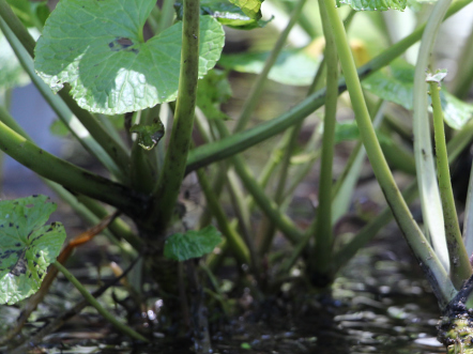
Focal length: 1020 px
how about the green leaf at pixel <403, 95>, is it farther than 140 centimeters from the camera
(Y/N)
N
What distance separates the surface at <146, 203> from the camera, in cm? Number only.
86.2
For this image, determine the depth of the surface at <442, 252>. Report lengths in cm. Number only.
79.8
